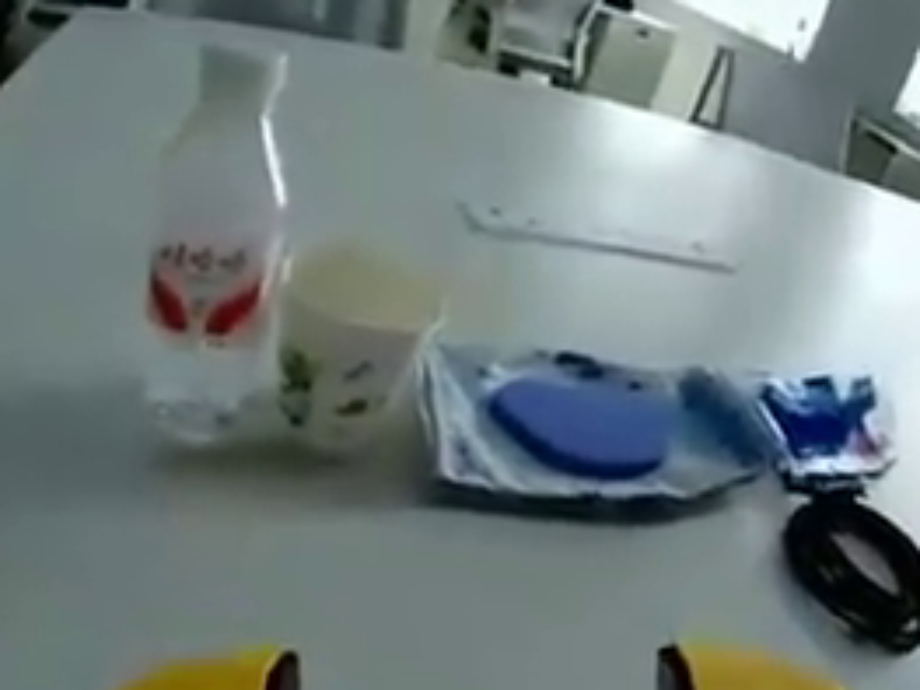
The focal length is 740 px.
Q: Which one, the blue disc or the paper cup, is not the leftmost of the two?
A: the blue disc
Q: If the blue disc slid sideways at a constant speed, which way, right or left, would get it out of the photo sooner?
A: right
